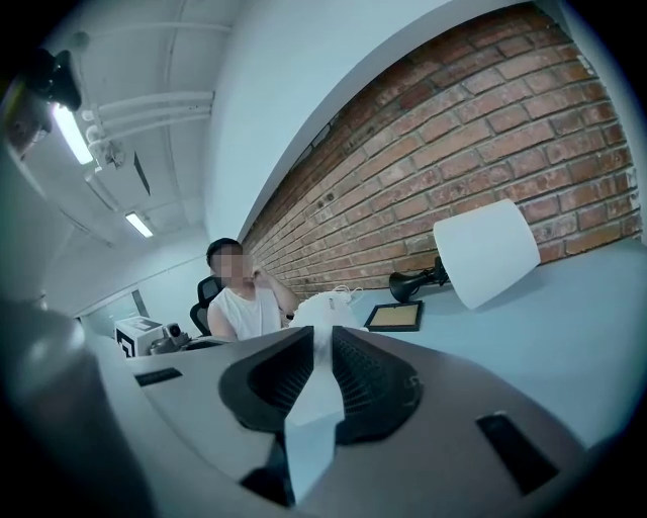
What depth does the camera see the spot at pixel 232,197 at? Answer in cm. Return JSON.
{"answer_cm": 112.0}

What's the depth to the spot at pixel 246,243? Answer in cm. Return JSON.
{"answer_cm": 169.2}

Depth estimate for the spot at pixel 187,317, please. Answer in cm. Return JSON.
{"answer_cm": 295.5}

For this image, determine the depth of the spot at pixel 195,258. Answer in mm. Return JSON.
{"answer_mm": 3321}

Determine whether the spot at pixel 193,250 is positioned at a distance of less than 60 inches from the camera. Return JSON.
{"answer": false}

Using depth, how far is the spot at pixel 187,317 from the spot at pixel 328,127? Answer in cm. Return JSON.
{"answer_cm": 475.1}

